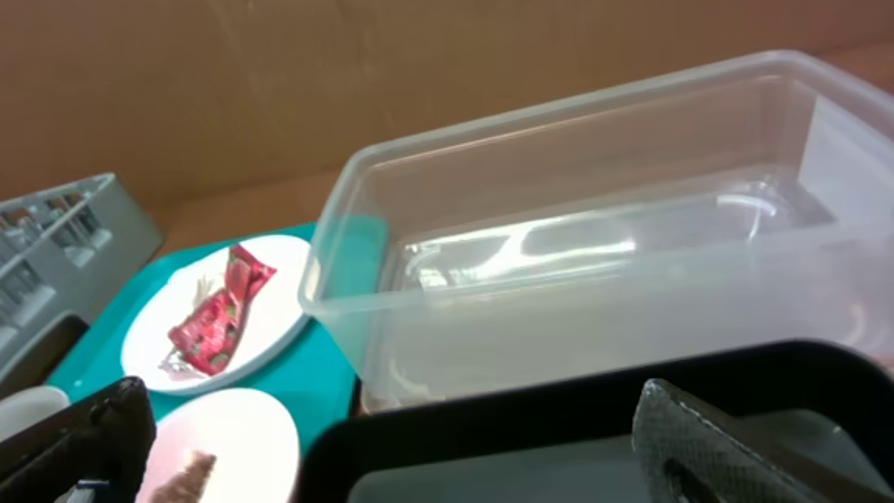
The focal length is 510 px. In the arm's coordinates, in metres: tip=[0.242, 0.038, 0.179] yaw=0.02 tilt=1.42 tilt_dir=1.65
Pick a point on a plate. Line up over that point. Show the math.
Plate: at (276, 318)
Spot straight below the gripper: below the image
Error right in the image ≈ -0.164 m
Error up in the image ≈ 0.249 m
Image right, in the arm's axes = (cos(yaw), sin(yaw)) = (cos(0.02), sin(0.02)) = (1.000, 0.020)
Image up, in the arm's axes = (-sin(yaw), cos(yaw)) = (-0.020, 1.000)
Move = error right × image right + error up × image up = -0.164 × (1.000, 0.020) + 0.249 × (-0.020, 1.000) = (-0.169, 0.246) m
New position = tip + move = (0.242, 0.038) + (-0.169, 0.246) = (0.073, 0.284) m
Length of the move = √((-0.169)² + 0.246²) = 0.298 m
Lined up before the move (within 0.02 m)? 0.298 ≥ 0.02, so no
